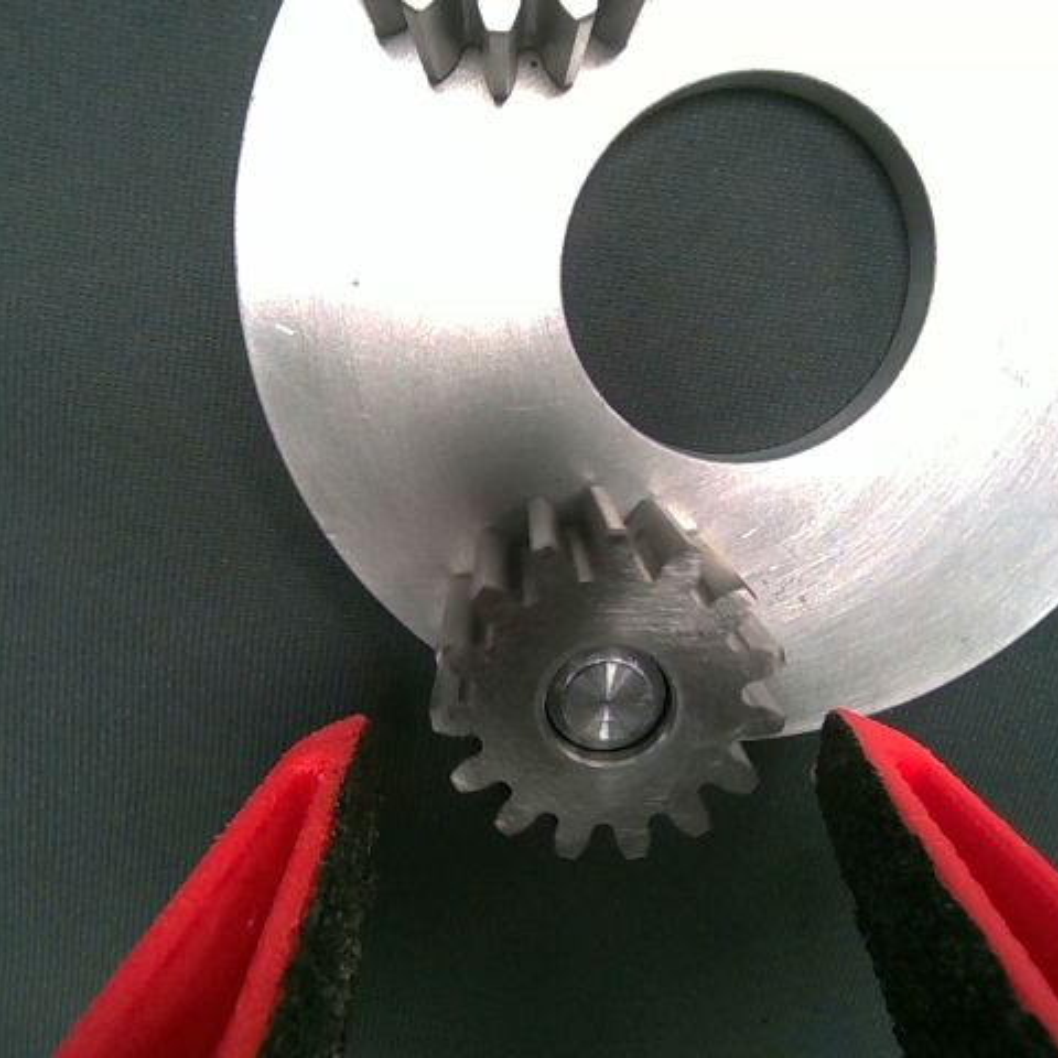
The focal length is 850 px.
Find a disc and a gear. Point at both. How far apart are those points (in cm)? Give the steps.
Disc: at (411, 333), depth ≈ 11.3 cm
Gear: at (611, 697), depth ≈ 9.8 cm
Gap across the image ≈ 5.2 cm
Depth gap = 11.3 - 9.8 = 1.5 cm
Total distance = √(gap across the image² + depth gap²) = √(5.2² + 1.5²) = 5.4 cm
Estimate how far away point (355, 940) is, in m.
0.083
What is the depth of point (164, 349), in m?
0.120
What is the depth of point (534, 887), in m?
0.144
